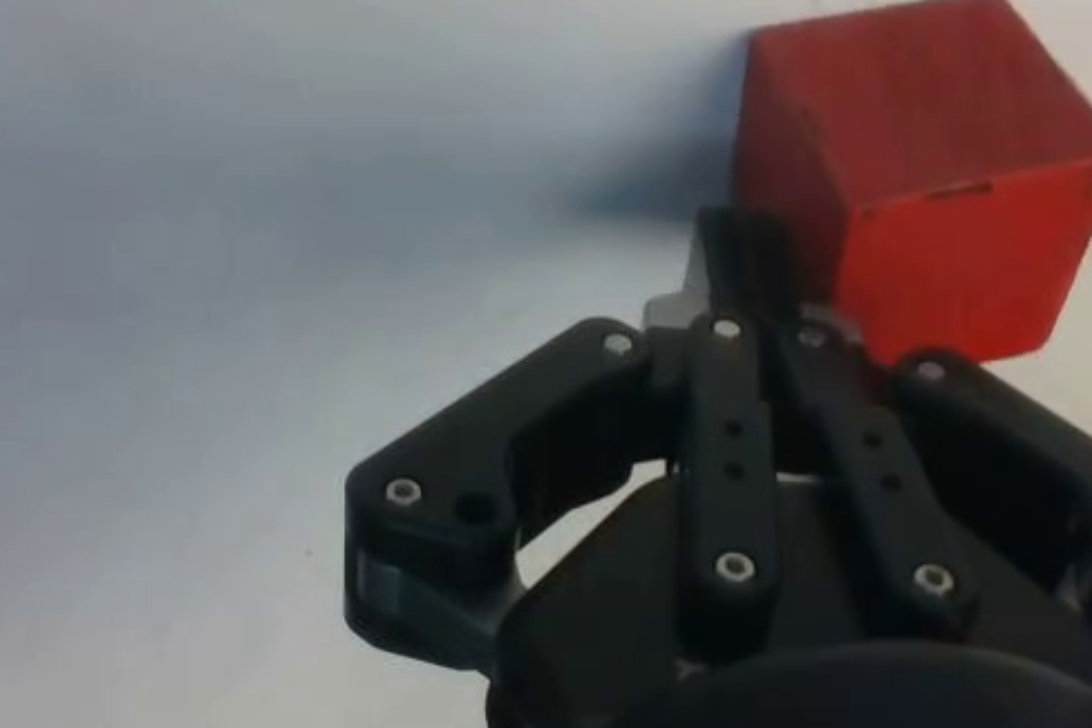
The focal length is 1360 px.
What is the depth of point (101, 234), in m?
0.254
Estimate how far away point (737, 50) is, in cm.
25.6
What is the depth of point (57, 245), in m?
0.253
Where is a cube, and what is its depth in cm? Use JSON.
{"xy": [918, 164], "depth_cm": 22.0}
